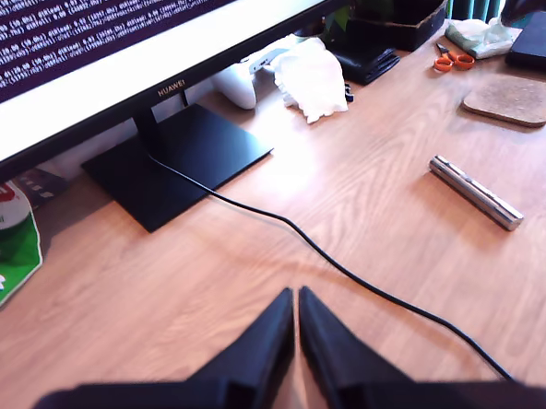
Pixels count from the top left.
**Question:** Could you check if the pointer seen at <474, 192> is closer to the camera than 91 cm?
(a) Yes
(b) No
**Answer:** (a) Yes

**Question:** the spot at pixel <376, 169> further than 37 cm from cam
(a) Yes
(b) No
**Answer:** (a) Yes

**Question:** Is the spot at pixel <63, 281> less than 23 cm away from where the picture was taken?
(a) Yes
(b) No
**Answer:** (b) No

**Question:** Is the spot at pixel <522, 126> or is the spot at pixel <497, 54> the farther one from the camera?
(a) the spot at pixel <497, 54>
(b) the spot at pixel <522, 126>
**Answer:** (a) the spot at pixel <497, 54>

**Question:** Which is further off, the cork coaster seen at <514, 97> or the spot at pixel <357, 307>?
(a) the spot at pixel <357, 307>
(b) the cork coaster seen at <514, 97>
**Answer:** (b) the cork coaster seen at <514, 97>

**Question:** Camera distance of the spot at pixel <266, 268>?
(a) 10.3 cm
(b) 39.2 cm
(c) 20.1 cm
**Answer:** (b) 39.2 cm

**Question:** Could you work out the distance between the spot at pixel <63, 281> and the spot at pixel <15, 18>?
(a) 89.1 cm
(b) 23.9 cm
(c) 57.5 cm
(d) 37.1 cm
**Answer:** (b) 23.9 cm

